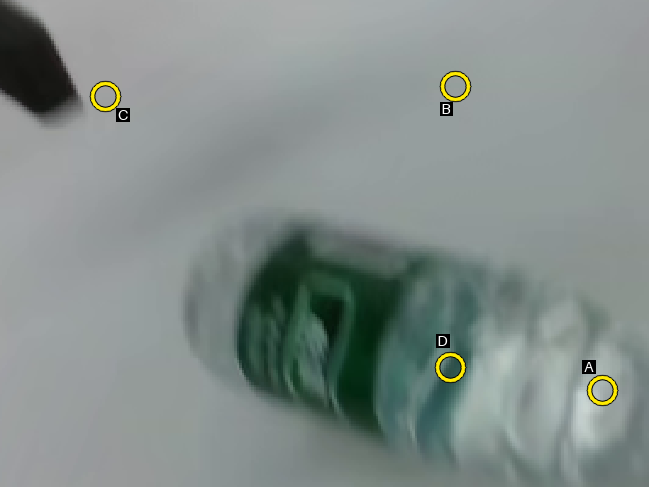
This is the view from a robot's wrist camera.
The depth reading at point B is 55.3 centimeters.
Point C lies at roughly 64.1 centimeters from the camera.
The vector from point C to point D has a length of 30.5 centimeters.
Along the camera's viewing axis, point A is 36.6 centimeters out.
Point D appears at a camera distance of 38.1 centimeters.
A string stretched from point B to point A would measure 21.3 centimeters.
